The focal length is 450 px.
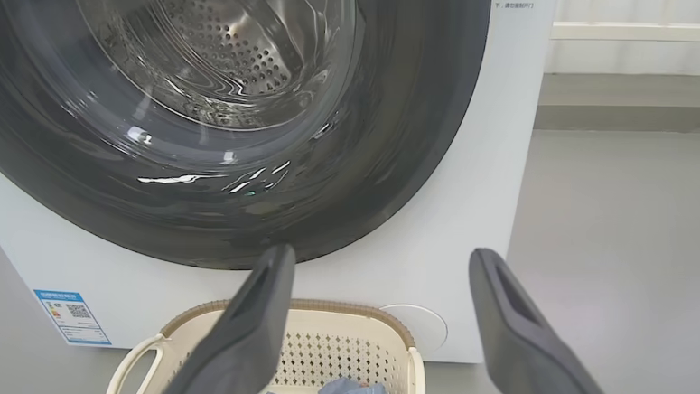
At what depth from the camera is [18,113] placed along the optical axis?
0.409 meters

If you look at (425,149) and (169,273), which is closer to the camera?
(425,149)

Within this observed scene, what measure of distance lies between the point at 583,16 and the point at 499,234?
41.84 inches

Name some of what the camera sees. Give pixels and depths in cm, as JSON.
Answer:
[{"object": "basket", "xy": [341, 320], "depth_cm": 51.9}, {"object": "door", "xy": [414, 136], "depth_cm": 35.3}]

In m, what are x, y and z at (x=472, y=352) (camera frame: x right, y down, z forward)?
(0.158, 0.202, 0.558)

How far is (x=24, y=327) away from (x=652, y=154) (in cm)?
134.0

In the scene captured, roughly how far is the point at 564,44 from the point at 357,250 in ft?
3.890

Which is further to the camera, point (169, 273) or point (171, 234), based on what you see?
point (169, 273)

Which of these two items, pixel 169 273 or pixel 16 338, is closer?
pixel 169 273

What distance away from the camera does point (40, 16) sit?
16.00 inches

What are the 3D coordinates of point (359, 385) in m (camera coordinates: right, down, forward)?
(0.010, 0.234, 0.536)

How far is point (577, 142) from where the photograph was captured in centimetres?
112.3

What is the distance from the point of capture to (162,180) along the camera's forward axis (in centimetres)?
43.5

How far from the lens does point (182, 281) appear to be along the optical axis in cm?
53.2

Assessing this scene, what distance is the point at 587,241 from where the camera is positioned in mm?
797

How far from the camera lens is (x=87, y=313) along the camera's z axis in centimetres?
58.4

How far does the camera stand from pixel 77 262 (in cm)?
53.2

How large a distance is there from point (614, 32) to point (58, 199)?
51.64 inches
